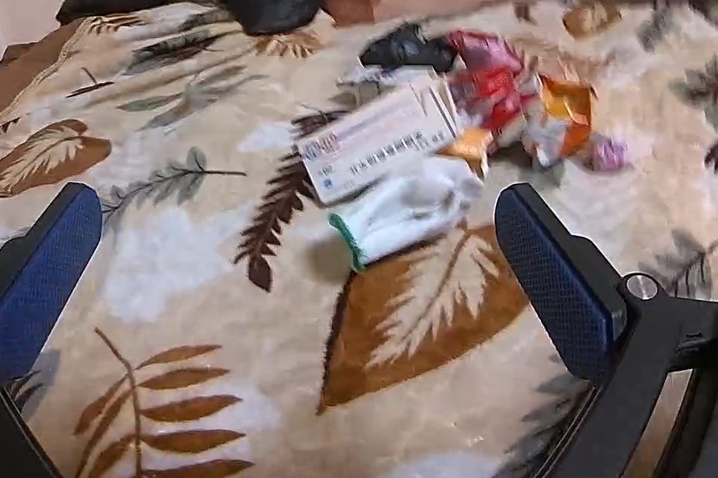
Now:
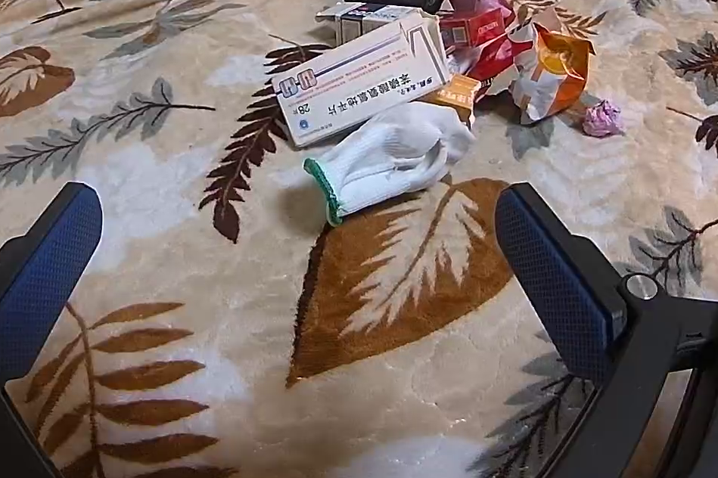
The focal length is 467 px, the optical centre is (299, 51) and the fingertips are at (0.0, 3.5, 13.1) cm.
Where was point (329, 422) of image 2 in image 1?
[355, 444]
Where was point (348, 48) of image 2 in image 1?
[366, 112]
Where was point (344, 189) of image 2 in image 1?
[366, 239]
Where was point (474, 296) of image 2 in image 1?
[488, 327]
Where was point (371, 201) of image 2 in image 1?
[391, 249]
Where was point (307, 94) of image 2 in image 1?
[331, 157]
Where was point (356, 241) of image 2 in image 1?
[379, 285]
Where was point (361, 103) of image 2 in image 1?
[379, 161]
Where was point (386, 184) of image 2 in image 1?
[404, 232]
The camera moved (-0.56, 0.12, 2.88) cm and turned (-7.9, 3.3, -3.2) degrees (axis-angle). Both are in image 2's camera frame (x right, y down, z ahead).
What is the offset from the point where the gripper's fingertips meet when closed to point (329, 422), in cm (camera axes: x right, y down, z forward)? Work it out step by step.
Match in image 1: (355, 444)
Lens distortion: too large to triangulate
Depth ≈ 14.7 cm
Right of the camera ≈ 1.2 cm
Down from the camera ≈ 15.3 cm
Offset = (right, down, depth) - fingertips = (1.2, 15.3, 14.7) - (0.0, 3.5, 13.1) = (1.2, 11.8, 1.6) cm
Between the fingers? no
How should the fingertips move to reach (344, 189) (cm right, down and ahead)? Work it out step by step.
Match in image 1: (366, 239)
Lens distortion: too large to triangulate
Depth ≈ 23.1 cm
Right of the camera ≈ 2.3 cm
Down from the camera ≈ 7.1 cm
Offset = (right, down, depth) - fingertips = (2.3, 7.1, 23.1) - (0.0, 3.5, 13.1) = (2.3, 3.6, 10.0) cm
Between the fingers? no
